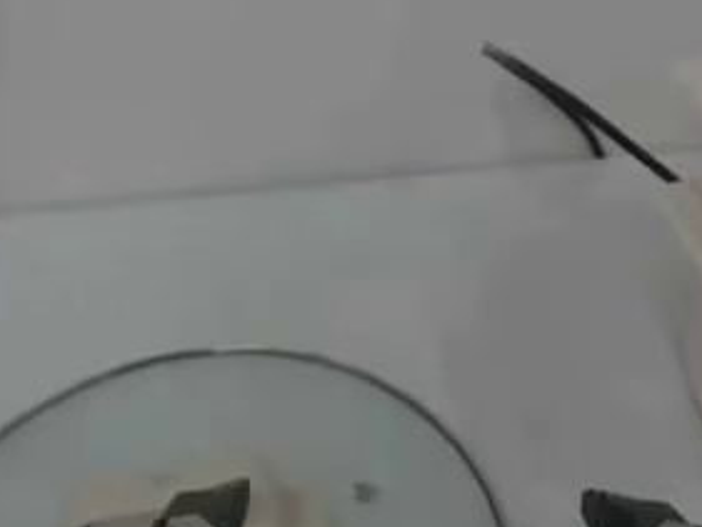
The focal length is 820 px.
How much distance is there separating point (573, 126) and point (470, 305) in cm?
19.3

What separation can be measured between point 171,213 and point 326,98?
5.32 inches

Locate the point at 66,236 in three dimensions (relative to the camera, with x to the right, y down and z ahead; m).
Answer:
(-0.195, -0.018, 0.569)

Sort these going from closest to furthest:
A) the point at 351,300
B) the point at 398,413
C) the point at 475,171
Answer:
the point at 398,413 < the point at 351,300 < the point at 475,171

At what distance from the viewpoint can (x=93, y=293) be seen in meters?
0.518

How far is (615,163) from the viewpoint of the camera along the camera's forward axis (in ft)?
2.025

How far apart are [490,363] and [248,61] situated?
25.7 cm

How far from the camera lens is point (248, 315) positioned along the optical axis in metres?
0.495

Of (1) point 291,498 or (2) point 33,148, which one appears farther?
(2) point 33,148

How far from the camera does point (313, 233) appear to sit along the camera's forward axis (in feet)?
1.839

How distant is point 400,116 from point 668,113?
20.3 centimetres

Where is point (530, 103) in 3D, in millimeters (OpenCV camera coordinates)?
(130, -114, 593)

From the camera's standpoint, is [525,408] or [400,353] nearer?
[525,408]

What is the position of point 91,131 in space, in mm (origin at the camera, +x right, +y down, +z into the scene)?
(-176, -89, 568)

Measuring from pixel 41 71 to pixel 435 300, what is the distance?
0.965 feet

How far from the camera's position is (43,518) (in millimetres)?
384

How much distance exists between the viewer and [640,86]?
1.952ft

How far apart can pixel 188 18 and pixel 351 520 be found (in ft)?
1.090

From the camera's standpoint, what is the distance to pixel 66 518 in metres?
0.383

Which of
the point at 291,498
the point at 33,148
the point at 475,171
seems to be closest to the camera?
the point at 291,498

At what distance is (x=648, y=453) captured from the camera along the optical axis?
404 millimetres

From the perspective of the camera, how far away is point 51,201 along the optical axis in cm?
59.3

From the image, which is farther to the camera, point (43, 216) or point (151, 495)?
point (43, 216)
